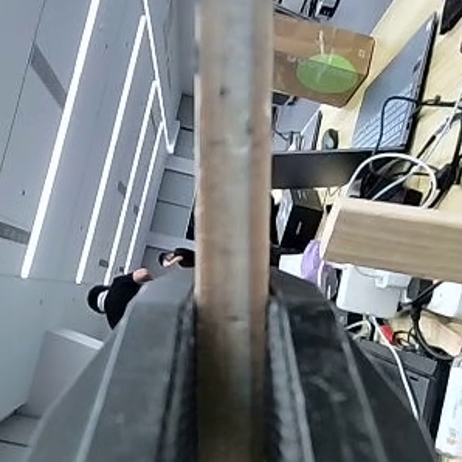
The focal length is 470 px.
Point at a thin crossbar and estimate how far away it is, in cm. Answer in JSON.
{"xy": [231, 103], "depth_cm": 7.2}
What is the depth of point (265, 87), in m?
0.072
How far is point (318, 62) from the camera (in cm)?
120.8
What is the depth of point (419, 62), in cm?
85.0
